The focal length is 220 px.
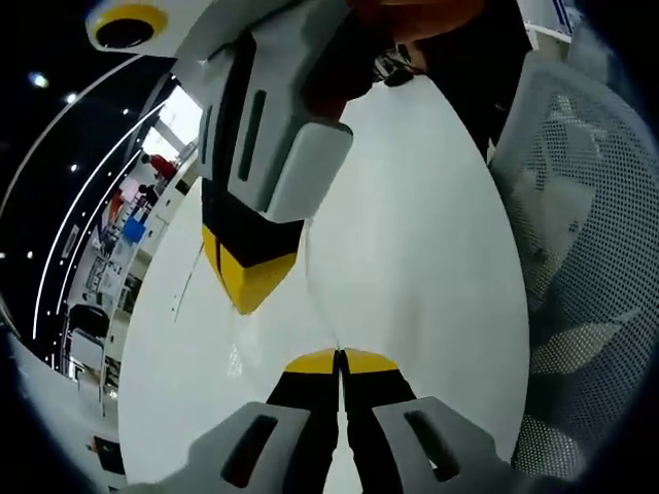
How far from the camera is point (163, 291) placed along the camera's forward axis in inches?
18.98

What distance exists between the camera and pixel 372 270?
0.22 m

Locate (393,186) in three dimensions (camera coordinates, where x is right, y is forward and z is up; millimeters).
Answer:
(76, 264, 77)

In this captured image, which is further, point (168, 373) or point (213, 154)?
point (168, 373)

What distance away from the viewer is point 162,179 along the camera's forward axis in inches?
112.19

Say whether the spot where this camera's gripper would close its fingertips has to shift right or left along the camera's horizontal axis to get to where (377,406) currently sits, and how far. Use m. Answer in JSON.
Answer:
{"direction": "right", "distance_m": 0.017}

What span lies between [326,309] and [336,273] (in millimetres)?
42

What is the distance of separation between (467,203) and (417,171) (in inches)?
3.37

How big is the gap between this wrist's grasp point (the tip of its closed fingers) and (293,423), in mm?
77

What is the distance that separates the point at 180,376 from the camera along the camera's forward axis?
272 mm

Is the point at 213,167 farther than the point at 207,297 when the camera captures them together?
No

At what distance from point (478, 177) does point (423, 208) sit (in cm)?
8.3

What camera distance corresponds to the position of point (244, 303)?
0.292 feet

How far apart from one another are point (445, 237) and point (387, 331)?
107 mm

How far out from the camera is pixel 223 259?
0.277ft

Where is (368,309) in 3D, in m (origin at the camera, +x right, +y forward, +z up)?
(0.032, 0.198, -0.059)

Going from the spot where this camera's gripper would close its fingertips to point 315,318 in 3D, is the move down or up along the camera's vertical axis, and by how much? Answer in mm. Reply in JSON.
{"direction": "down", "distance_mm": 25}

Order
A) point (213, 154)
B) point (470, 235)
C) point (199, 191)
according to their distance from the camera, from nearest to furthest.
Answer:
point (213, 154) < point (470, 235) < point (199, 191)

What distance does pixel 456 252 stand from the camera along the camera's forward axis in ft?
0.60

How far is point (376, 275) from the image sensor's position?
214 mm

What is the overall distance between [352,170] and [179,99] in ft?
18.11

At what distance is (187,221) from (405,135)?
2.400 ft

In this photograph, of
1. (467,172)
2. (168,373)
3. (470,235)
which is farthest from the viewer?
(168,373)

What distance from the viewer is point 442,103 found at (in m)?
0.32

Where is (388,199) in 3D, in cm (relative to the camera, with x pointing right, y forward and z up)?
(6.7, 25.8, 5.8)

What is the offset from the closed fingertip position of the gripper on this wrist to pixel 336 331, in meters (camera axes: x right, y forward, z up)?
(0.004, 0.077, -0.033)

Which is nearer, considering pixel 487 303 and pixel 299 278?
pixel 487 303
